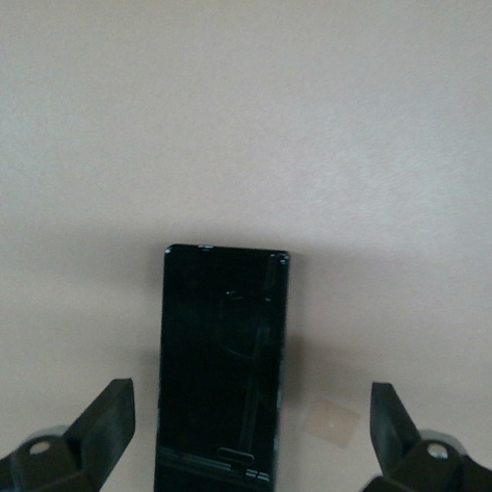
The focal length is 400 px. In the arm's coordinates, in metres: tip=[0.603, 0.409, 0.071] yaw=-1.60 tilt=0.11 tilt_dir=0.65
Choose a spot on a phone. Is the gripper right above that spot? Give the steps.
Phone: pixel (223, 361)
Where the gripper would land: (267, 352)
Error right in the picture: about -0.025 m
Error up in the picture: about -0.006 m
Picture right, in the arm's axes = (cos(yaw), sin(yaw)) = (cos(-1.60), sin(-1.60)) = (-0.029, -1.000)
Picture up, in the arm's axes = (-sin(yaw), cos(yaw)) = (1.000, -0.029)
Move = error right * picture right + error up * picture up = -0.025 * (-0.029, -1.000) + (-0.006) * (1.000, -0.029) = (-0.005, 0.025) m
Target = tip + move = (0.603, 0.409) + (-0.005, 0.025) = (0.598, 0.434) m
Length of the move = sqrt((-0.005)^2 + 0.025^2) = 0.025 m
Lined up (within 0.02 m)? 0.025 >= 0.02, so no
